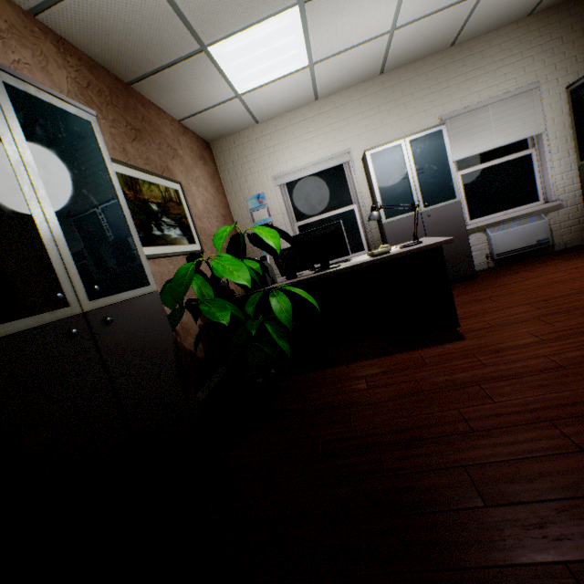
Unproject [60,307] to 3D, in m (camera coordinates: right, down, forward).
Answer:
(-0.94, 0.06, 1.18)

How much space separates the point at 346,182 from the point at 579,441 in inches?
175

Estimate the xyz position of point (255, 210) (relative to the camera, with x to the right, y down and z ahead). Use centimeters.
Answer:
(-64, -142, 508)

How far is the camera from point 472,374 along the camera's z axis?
2.00m

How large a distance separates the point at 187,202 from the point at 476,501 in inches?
146

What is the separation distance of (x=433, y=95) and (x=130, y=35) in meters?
4.03

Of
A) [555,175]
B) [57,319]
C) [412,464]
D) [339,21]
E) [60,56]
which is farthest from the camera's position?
[555,175]

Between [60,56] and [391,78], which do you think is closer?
[60,56]

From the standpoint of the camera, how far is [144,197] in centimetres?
281

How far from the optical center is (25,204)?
3.78 ft

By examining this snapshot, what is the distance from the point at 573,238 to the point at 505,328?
3.28 m

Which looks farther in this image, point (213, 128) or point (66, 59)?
point (213, 128)

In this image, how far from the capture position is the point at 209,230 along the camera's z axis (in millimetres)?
4070

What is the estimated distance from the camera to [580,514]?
1016 mm

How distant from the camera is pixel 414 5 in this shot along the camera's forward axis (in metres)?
3.16

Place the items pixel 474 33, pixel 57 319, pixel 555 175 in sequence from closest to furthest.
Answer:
pixel 57 319
pixel 474 33
pixel 555 175

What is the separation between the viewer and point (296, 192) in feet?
16.8

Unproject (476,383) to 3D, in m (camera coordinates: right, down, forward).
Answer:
(1.19, 0.59, 1.89)

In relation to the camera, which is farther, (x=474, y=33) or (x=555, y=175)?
(x=555, y=175)

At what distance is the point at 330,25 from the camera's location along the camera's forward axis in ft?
10.1

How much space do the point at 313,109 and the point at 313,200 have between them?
1.39m

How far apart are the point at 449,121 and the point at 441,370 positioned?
4013 mm

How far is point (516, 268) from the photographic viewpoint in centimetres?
419
